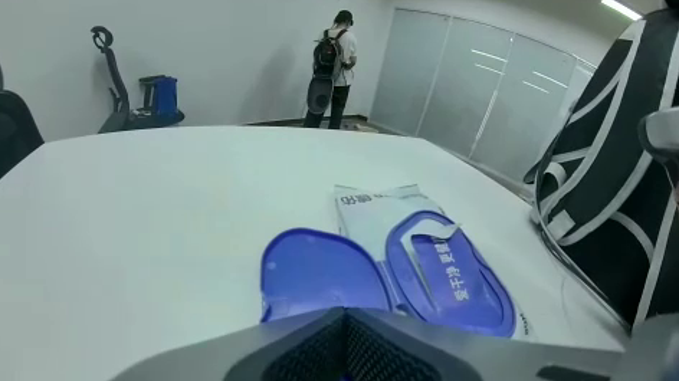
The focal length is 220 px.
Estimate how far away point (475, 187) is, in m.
0.36
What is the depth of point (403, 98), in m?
4.02
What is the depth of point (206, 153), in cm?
27.0
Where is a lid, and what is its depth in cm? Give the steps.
Location: (312, 268)
Endpoints: (261, 276), (375, 266)
Span in the image = sqrt((375 - 261)^2 + (276 - 266)^2) = 114 px
Actual span ≈ 7.7 cm
Depth = focal length * actual span / span in the image = 220 * 7.7 / 114 = 14.9 cm
